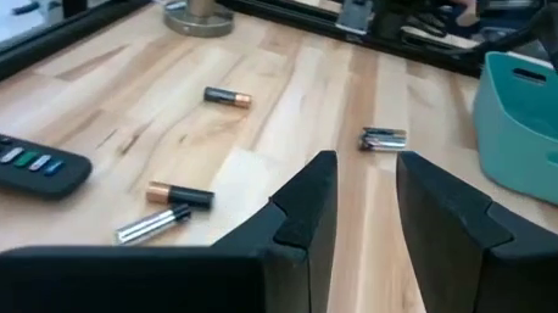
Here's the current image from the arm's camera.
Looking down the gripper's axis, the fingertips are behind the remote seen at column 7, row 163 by 15.1 cm.
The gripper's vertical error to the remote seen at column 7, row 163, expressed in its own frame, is 8.0 cm down.
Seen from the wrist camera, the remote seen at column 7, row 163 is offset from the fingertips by 24.0 cm left.
